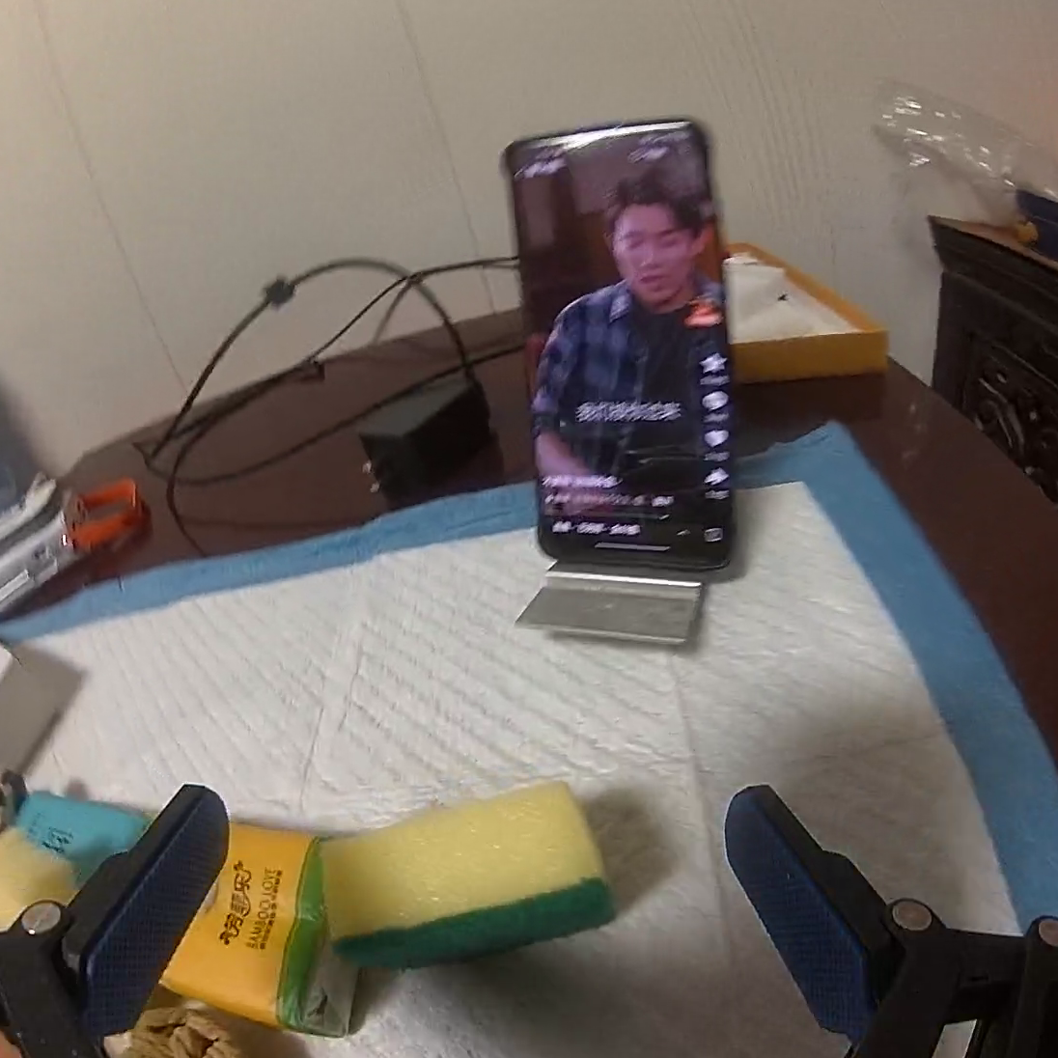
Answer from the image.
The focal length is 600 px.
Measure the stand near x=615, y=605 for me, longest side. No need to be exact. Tell me briefly. 56 millimeters or so.
Which is further off, the charger near x=425, y=437 or the yellow-green sponge near x=472, y=879? Tell me briefly. The charger, by depth.
From the camera, how far is the stand near x=615, y=605? No need to be exact. Tell me briefly. Depth: 196 millimeters.
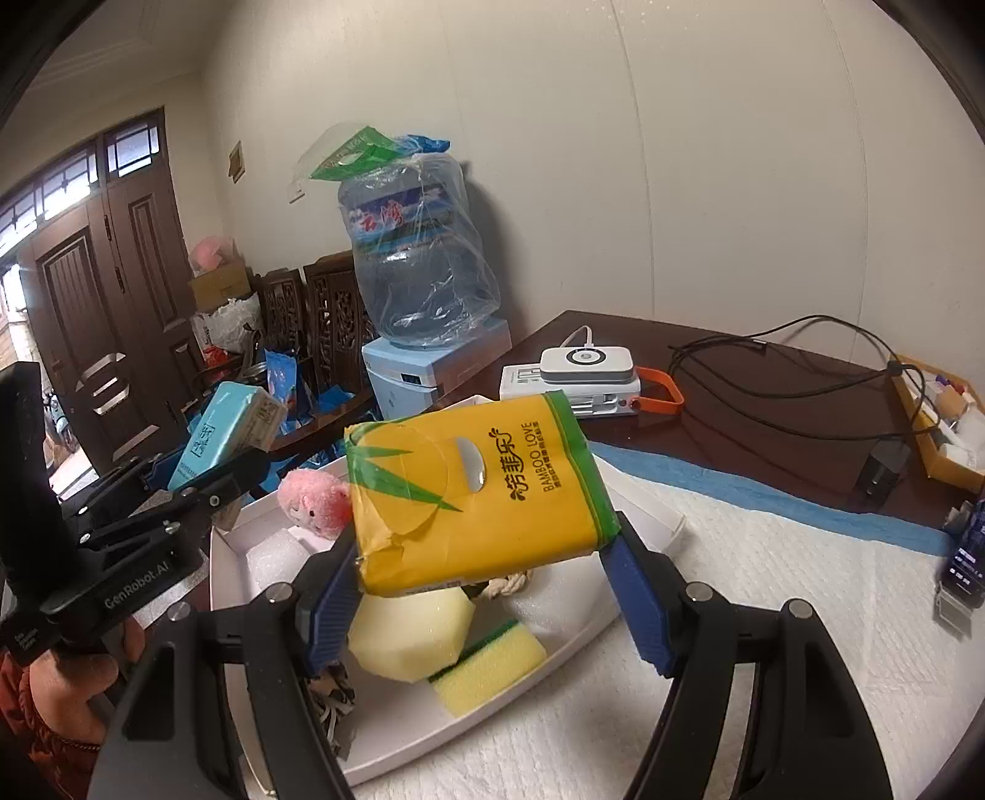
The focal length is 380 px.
Which is further off, the dark wooden table near x=769, y=452 or the pale yellow sponge near x=410, y=634? Tell me briefly. The dark wooden table, by depth.
From the camera, how far is the yellow-green scouring sponge near x=487, y=668? No need to be exact. Tell me briefly. Depth: 156 millimeters.
